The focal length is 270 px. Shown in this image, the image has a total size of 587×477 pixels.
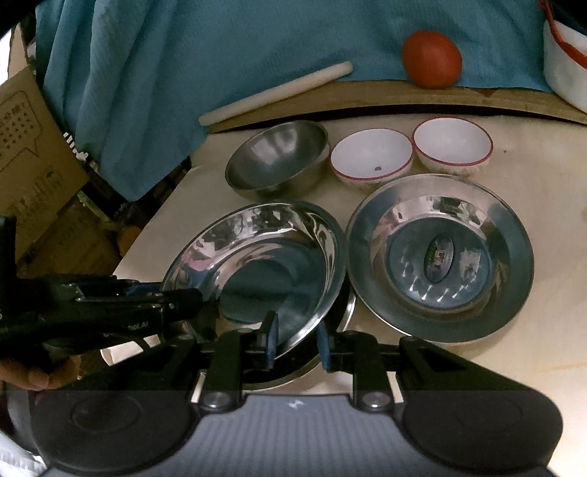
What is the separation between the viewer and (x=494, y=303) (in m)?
0.145

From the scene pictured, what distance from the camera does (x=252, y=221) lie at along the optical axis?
19.6cm

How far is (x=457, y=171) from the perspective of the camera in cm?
21.5

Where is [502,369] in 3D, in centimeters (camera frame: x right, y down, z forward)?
(14.2, 8.0, 12.8)

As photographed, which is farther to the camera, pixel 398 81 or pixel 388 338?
pixel 398 81

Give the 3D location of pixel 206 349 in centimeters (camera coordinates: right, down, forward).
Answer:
(-3.0, 3.4, 8.6)

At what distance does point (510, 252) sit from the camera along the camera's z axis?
0.517 ft

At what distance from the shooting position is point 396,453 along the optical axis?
0.119 ft

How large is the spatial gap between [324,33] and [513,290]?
356mm

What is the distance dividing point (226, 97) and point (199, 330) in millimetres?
340

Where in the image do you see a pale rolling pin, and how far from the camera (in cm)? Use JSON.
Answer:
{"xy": [275, 94], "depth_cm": 32.6}

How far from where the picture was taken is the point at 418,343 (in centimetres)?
8.0

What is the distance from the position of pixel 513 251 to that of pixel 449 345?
0.300 feet

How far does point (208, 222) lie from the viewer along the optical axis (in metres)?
0.283

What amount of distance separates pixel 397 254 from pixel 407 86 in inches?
8.42

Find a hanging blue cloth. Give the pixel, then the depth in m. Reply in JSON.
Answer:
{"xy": [220, 55], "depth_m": 0.291}

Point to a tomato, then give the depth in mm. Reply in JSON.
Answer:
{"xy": [432, 59], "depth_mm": 203}

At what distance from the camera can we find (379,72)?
0.912 ft

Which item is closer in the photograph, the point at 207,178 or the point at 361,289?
the point at 361,289

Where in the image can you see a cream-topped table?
(495, 367)

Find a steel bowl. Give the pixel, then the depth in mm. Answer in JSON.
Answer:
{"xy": [279, 158], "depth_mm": 315}

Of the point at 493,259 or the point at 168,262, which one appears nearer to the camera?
the point at 493,259
